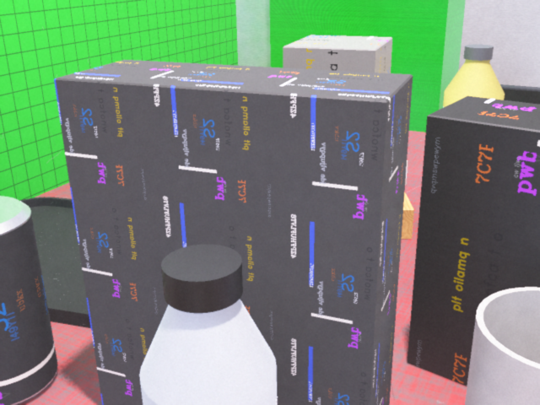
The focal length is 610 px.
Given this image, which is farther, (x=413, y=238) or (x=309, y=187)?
(x=413, y=238)

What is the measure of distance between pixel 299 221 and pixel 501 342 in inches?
5.30

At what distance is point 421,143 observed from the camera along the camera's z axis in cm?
90.6

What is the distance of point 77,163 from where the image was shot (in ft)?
1.045

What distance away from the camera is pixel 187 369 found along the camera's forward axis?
0.223m

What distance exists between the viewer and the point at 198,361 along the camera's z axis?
8.75 inches

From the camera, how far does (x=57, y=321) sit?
0.474 meters

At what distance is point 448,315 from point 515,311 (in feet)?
0.237

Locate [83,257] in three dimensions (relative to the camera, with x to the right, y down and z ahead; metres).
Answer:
(-0.104, 0.031, 0.341)

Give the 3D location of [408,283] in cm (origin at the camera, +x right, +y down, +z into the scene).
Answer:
(11.9, 6.9, 52.3)

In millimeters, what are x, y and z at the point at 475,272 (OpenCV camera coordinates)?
(123, 42, 368)

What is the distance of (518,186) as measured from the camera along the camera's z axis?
336mm

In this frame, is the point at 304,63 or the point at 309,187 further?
the point at 304,63

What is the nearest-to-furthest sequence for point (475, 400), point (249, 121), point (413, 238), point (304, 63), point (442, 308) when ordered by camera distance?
point (249, 121)
point (475, 400)
point (442, 308)
point (304, 63)
point (413, 238)

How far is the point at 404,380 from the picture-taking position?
404mm

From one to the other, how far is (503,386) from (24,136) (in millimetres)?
595

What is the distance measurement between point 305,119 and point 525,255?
167mm

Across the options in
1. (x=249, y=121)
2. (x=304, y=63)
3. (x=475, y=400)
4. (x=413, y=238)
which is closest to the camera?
(x=249, y=121)

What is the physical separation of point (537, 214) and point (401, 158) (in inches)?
3.73

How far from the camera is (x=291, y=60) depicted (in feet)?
1.505

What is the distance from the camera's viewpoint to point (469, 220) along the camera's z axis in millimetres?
360

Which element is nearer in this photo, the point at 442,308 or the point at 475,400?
the point at 475,400

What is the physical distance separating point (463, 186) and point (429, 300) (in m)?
0.082
